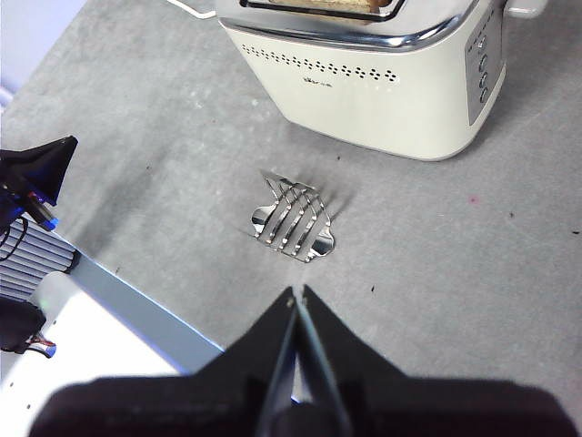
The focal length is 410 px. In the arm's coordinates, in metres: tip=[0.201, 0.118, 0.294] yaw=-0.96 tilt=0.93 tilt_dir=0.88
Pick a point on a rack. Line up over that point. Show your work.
Rack: at (293, 222)
Going straight down, the gripper lands at: (406, 404)
Offset right in the image ≈ -0.105 m
Offset up in the image ≈ 0.194 m
Image right, in the arm's axes = (cos(yaw), sin(yaw)) = (cos(-0.96), sin(-0.96)) = (0.574, -0.819)
Image up, in the arm's axes = (-sin(yaw), cos(yaw)) = (0.819, 0.574)
Move = offset right × image right + offset up × image up = -0.105 × (0.574, -0.819) + 0.194 × (0.819, 0.574) = (0.099, 0.197) m
Goal = tip + move = (0.201, 0.118) + (0.099, 0.197) = (0.300, 0.315) m
Distance to move = √(0.099² + 0.197²) = 0.220 m
Lined up before the move (within 0.02 m)? 0.220 ≥ 0.02, so no
